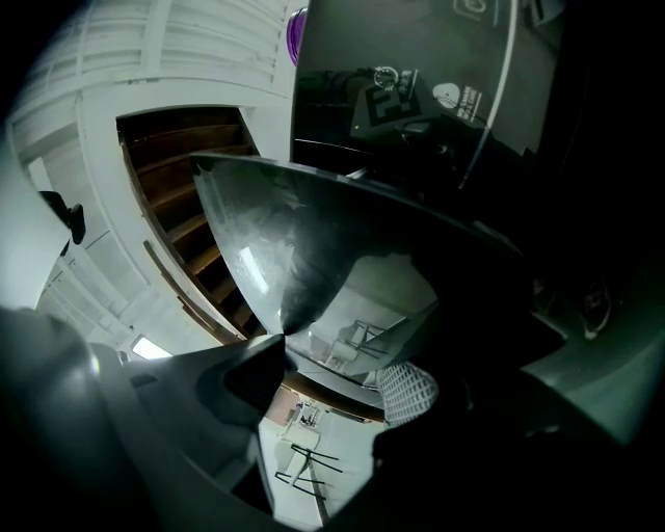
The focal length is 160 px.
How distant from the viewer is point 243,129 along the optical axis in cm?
129.2

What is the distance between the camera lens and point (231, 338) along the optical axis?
1.318 metres

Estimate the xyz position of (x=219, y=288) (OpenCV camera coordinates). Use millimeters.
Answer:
(-914, 218, 1131)

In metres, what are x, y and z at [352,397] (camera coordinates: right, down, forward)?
(0.111, 0.665, 0.622)

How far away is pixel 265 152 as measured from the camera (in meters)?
1.434

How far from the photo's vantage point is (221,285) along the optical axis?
115.7cm

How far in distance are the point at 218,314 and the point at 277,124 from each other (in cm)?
189.2

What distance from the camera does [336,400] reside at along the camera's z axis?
1102mm

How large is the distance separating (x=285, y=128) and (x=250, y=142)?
1.416ft

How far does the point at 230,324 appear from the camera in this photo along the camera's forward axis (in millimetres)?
1122

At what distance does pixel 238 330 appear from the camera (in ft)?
3.750

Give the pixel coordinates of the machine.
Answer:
(416, 95)

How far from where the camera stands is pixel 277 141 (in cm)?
135.8
